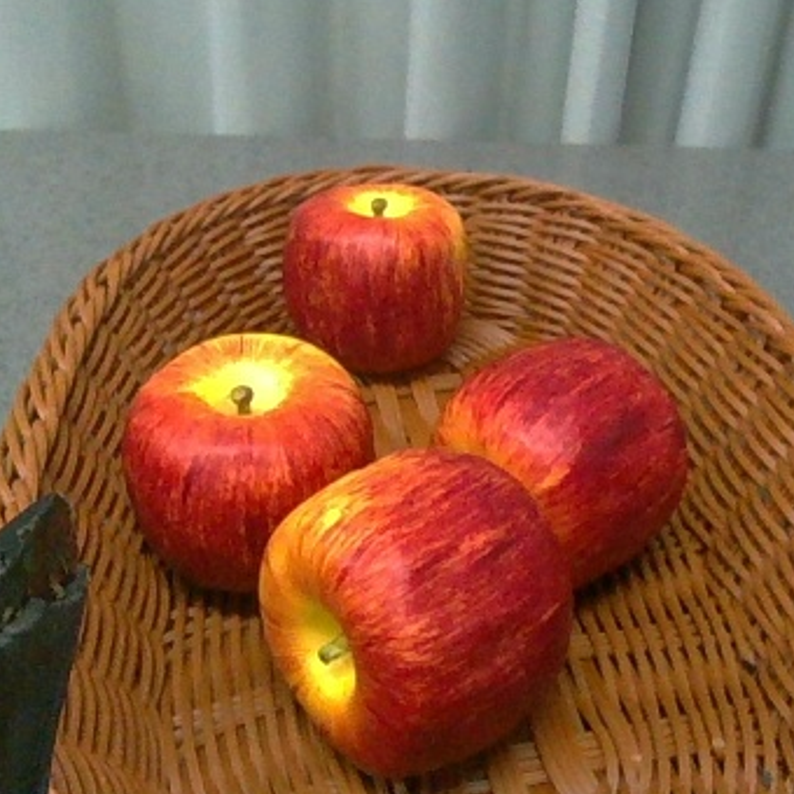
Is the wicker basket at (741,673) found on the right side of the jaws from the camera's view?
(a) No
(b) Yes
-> (b)
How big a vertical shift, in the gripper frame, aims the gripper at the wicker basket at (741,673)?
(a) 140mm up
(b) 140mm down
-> (b)
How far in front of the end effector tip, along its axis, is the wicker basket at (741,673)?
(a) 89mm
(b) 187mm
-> (a)
